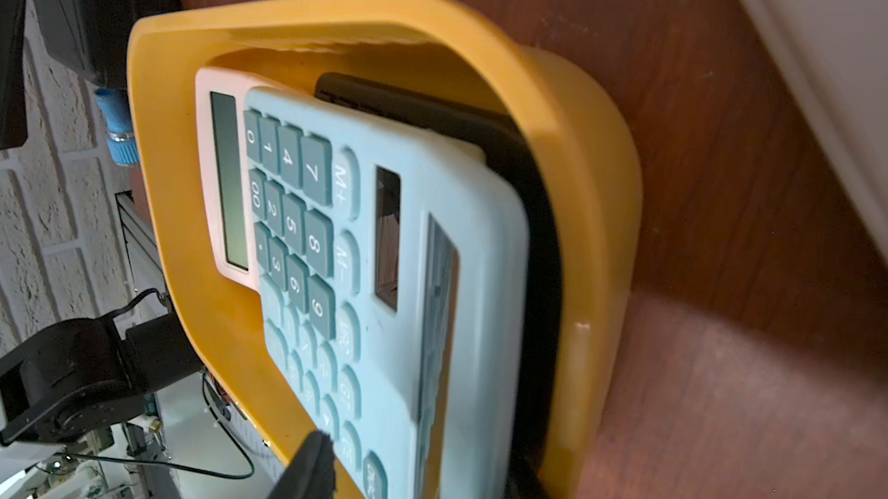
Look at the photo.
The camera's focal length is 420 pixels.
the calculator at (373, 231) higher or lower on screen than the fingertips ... higher
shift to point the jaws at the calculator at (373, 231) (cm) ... left 1, then up 4
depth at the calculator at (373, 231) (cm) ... 10
